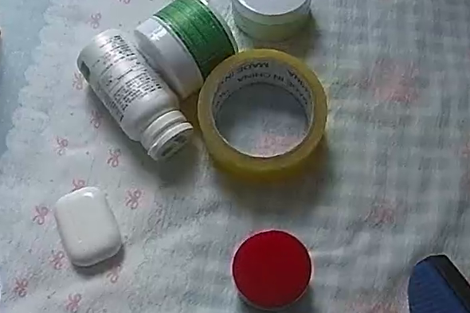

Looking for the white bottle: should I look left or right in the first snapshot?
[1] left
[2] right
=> [1] left
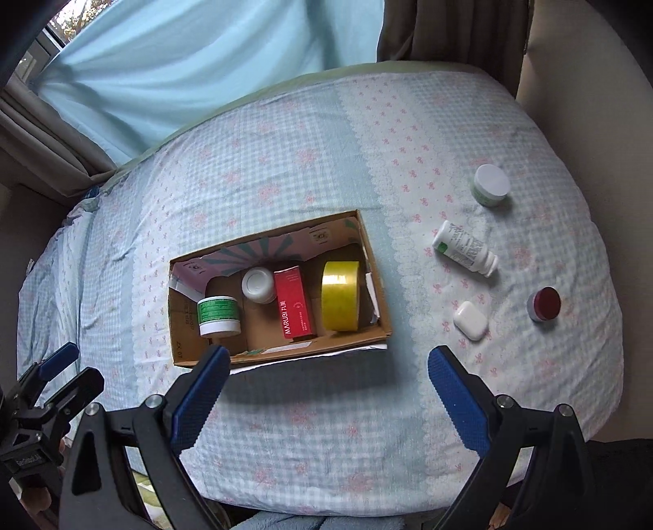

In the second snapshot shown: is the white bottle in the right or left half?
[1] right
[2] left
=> [1] right
